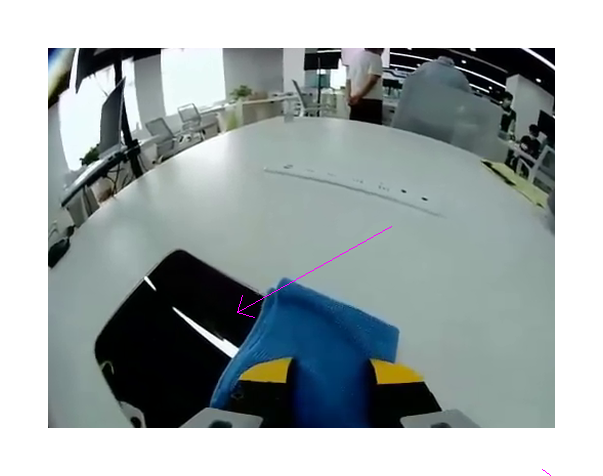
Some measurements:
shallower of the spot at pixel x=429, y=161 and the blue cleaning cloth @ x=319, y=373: the blue cleaning cloth @ x=319, y=373
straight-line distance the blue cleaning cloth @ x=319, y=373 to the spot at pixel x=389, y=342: 4.7cm
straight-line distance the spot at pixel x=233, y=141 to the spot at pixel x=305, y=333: 62.5cm
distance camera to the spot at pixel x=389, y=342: 11.1cm
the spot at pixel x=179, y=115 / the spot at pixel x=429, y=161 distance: 407.5cm
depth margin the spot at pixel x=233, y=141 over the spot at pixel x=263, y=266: 39.4cm
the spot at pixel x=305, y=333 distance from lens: 11.6cm
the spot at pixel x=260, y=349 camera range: 11.3cm
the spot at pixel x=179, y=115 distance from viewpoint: 292.7cm
